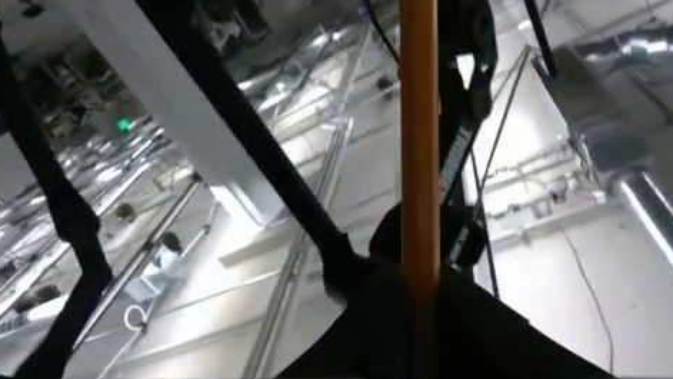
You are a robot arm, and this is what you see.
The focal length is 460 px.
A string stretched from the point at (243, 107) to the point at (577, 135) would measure 1.84 m.
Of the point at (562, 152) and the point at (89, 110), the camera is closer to the point at (562, 152).
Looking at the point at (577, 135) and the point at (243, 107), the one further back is the point at (577, 135).
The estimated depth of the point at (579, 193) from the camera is 1.87 m.
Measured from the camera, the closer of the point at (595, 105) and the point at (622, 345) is the point at (622, 345).
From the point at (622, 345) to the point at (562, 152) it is 0.97 m.
